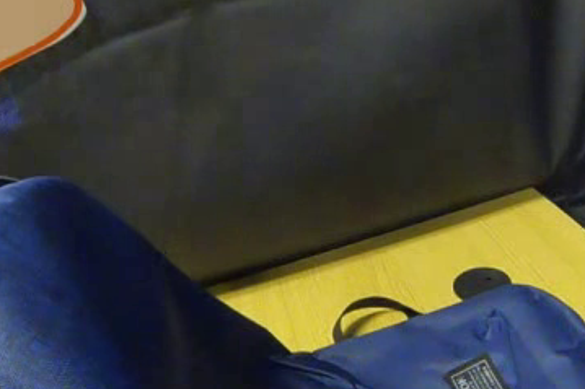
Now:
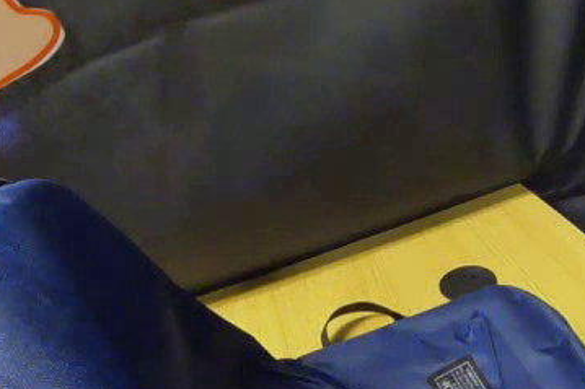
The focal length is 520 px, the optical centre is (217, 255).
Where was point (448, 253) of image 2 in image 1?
[461, 253]
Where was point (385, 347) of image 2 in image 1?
[400, 343]
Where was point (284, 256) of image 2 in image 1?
[295, 250]
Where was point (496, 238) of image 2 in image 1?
[509, 241]
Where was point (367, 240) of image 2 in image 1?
[379, 237]
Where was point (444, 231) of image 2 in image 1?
[456, 232]
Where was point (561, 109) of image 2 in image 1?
[579, 116]
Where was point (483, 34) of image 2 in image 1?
[507, 36]
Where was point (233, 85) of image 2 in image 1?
[256, 72]
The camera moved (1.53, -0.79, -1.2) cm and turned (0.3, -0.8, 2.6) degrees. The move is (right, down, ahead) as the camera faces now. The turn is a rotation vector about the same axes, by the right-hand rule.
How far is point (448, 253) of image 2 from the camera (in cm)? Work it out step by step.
Same point in image 1: (461, 253)
Lens distortion: too large to triangulate
Depth ≈ 46.3 cm
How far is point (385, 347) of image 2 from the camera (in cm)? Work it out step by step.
Same point in image 1: (400, 343)
Lens distortion: too large to triangulate
Depth ≈ 37.4 cm
